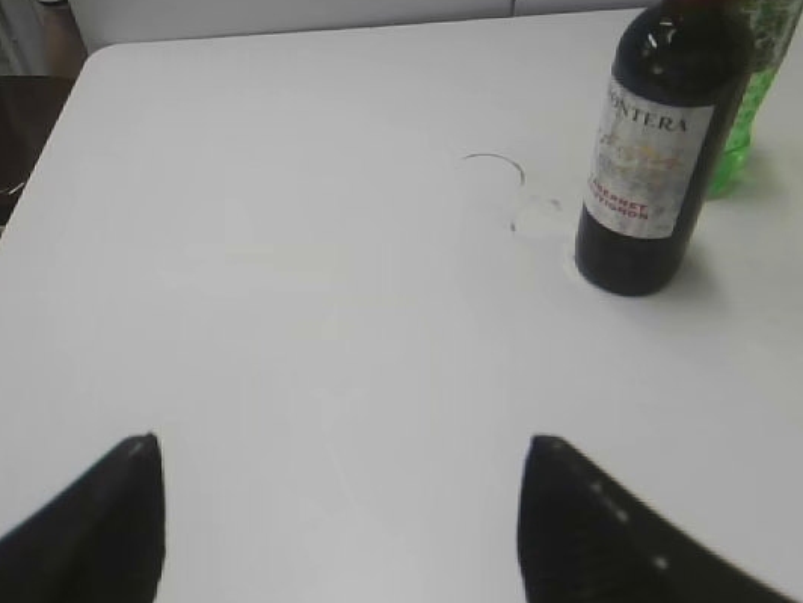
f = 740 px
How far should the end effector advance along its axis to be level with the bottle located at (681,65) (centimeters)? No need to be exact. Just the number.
24
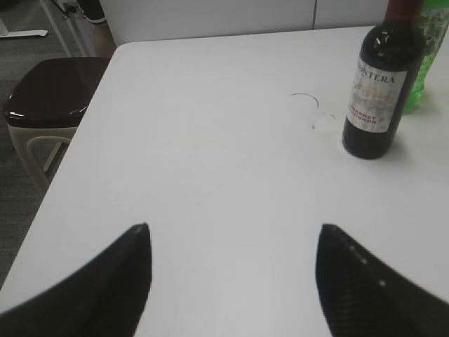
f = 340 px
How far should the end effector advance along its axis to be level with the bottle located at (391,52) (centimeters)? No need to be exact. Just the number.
24
